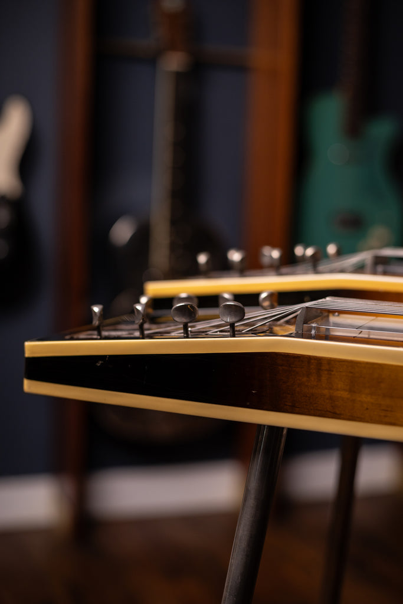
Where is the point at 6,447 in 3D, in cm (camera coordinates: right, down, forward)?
(-64, 47, 207)

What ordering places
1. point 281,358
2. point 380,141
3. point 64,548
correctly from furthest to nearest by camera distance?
point 380,141, point 64,548, point 281,358

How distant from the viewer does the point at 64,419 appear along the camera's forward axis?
2035 mm

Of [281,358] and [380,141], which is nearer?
[281,358]

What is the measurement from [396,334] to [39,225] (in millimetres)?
1591

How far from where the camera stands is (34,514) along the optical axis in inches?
82.0

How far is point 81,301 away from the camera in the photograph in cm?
200

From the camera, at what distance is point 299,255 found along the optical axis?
1017 millimetres

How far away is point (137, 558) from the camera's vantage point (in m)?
1.86

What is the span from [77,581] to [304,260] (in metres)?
1.19

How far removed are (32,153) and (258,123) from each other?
2.46 feet

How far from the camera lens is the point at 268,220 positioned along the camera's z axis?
217 centimetres

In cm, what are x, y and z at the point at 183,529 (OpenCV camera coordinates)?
(-6, 74, 207)

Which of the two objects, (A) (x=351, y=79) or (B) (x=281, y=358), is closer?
(B) (x=281, y=358)

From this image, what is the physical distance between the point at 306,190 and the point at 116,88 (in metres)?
0.74

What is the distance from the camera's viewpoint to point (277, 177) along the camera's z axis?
85.0 inches

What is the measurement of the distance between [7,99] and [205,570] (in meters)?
1.52

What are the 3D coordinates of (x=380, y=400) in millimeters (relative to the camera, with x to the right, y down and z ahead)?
(170, 93, 604)

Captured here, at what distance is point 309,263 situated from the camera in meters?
1.00

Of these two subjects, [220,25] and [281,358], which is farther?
[220,25]

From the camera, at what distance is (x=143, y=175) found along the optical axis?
2133 millimetres

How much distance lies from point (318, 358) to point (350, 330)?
66 mm

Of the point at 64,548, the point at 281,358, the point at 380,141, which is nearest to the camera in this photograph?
the point at 281,358
